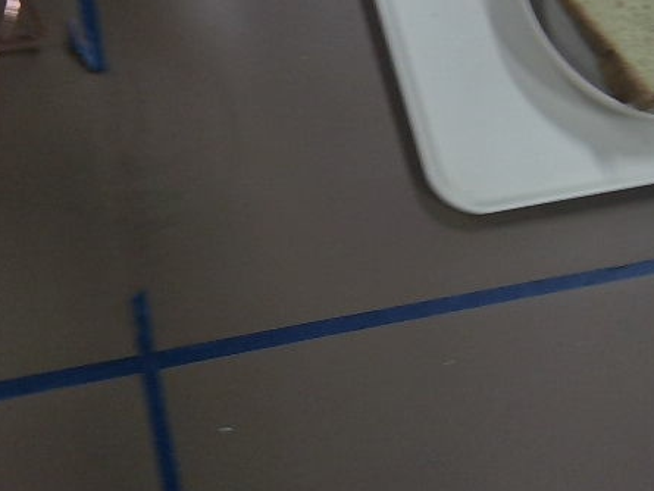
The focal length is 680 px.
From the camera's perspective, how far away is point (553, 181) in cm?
44.7

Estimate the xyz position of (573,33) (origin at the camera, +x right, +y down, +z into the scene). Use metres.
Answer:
(0.171, -0.147, 0.459)

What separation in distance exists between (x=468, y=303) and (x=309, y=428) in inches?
4.80

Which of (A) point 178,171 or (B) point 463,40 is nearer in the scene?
(A) point 178,171

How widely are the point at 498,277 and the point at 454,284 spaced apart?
0.100ft

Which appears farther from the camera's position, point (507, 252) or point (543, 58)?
point (543, 58)

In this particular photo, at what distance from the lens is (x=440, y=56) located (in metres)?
0.454

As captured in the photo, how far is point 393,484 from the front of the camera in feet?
1.277

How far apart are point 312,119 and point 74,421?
0.217 meters

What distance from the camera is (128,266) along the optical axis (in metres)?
0.387

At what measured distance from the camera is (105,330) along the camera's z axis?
378 millimetres

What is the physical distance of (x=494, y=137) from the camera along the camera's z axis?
0.446 meters

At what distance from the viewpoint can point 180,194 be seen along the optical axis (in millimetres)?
401

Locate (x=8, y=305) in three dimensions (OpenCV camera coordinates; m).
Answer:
(-0.167, 0.031, 0.372)

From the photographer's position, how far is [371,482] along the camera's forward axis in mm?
387

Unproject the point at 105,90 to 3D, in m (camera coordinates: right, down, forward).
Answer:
(-0.130, -0.091, 0.406)

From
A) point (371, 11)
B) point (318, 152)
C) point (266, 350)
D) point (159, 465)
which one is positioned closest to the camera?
point (159, 465)

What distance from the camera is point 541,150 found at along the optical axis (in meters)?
0.450

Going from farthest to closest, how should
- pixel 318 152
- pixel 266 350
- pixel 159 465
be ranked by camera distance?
pixel 318 152, pixel 266 350, pixel 159 465

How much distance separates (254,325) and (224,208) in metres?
0.071

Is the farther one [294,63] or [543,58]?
[543,58]

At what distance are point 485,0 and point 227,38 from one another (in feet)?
0.608

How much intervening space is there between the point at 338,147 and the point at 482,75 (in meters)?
0.117
